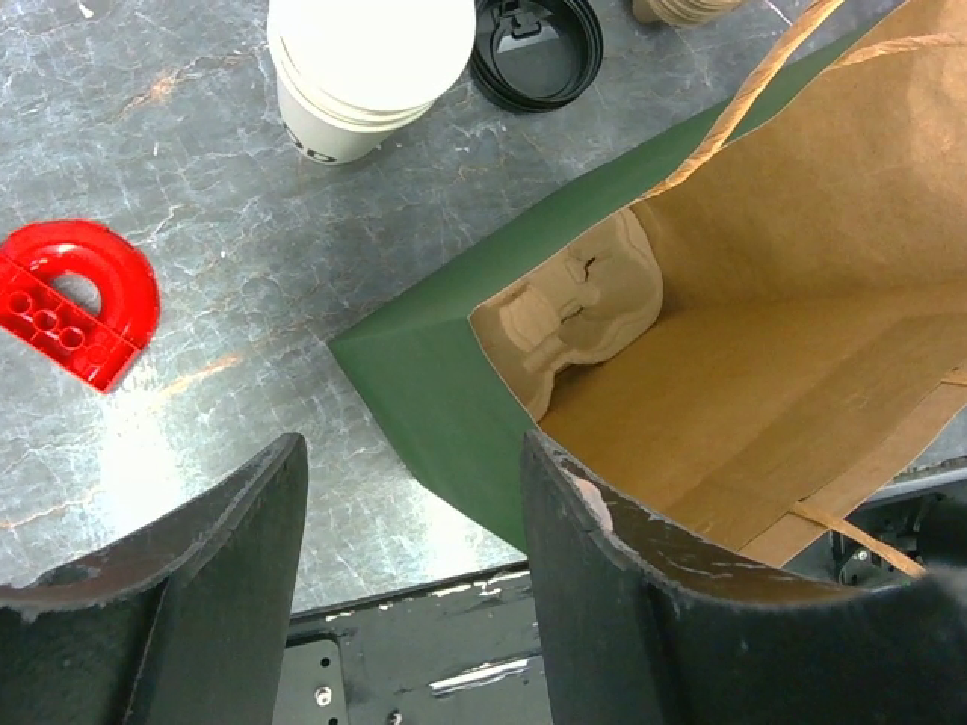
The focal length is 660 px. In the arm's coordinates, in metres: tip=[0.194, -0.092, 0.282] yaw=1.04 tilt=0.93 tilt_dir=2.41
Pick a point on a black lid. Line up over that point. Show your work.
Black lid: pixel (535, 53)
Spot straight below the gripper: (300, 402)
Offset right in the picture: about 0.152 m
Offset up in the picture: about 0.232 m
Picture right, in the arm's axes = (cos(yaw), sin(yaw)) = (cos(1.04), sin(1.04)) = (0.506, 0.862)
Picture up, in the arm's axes = (-sin(yaw), cos(yaw)) = (-0.862, 0.506)
Move = offset right * picture right + offset up * picture up = 0.152 * (0.506, 0.862) + 0.232 * (-0.862, 0.506) = (-0.123, 0.248) m
Goal = tip + move = (0.194, -0.092) + (-0.123, 0.248) = (0.071, 0.156) m
Length of the move = sqrt((-0.123)^2 + 0.248^2) = 0.277 m
Lined up before moving (within 0.02 m)? 0.277 >= 0.02, so no
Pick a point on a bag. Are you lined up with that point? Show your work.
Bag: pixel (843, 234)
Spot straight below the gripper: (300, 402)
Offset right in the picture: about 0.223 m
Offset up in the picture: about 0.079 m
Picture right, in the arm's axes = (cos(yaw), sin(yaw)) = (cos(1.04), sin(1.04)) = (0.506, 0.862)
Picture up, in the arm's axes = (-sin(yaw), cos(yaw)) = (-0.862, 0.506)
Move = offset right * picture right + offset up * picture up = 0.223 * (0.506, 0.862) + 0.079 * (-0.862, 0.506) = (0.045, 0.232) m
Goal = tip + move = (0.194, -0.092) + (0.045, 0.232) = (0.239, 0.140) m
Length of the move = sqrt(0.045^2 + 0.232^2) = 0.236 m
Lined up (within 0.02 m)? 0.236 >= 0.02, so no
